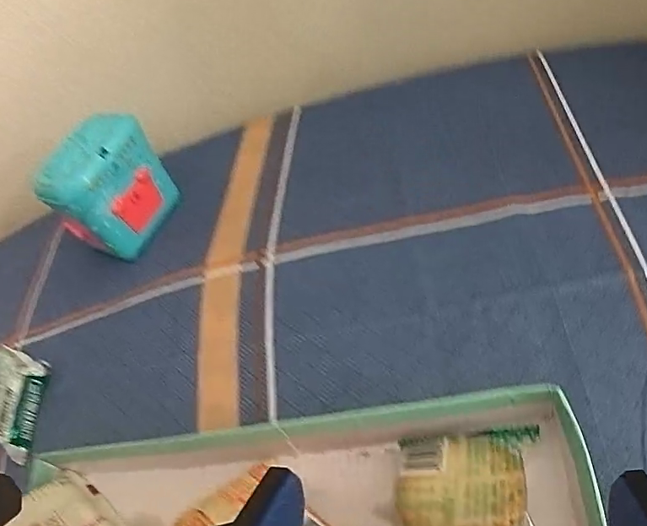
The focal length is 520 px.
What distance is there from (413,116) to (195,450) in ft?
0.864

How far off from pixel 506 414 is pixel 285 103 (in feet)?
1.121

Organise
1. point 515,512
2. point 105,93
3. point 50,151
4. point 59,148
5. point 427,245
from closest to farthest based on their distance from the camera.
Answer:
point 515,512, point 427,245, point 59,148, point 105,93, point 50,151

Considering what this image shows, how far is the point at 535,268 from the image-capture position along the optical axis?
249mm

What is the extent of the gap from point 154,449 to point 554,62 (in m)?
0.382

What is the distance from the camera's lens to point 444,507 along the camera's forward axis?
0.539ft

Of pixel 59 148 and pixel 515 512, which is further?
pixel 59 148

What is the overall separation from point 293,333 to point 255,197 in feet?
0.401

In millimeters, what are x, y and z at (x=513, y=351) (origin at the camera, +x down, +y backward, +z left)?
(41, -226, -88)

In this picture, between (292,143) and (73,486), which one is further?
(292,143)

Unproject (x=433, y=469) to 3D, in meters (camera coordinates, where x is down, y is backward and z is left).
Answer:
(0.079, -0.184, -0.040)

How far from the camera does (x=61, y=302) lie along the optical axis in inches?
14.93

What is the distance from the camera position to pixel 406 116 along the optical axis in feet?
1.193

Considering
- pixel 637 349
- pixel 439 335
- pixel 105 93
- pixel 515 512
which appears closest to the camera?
pixel 515 512

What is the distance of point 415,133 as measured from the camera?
34.6cm

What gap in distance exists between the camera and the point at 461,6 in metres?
0.375

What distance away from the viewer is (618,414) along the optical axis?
0.626ft

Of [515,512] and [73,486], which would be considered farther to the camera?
[73,486]

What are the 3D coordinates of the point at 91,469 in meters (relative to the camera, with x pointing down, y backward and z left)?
(0.112, -0.266, 0.143)

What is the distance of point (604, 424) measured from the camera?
0.191 meters

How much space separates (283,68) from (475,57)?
0.162 m

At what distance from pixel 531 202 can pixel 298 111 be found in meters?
0.219

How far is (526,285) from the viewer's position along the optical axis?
245mm
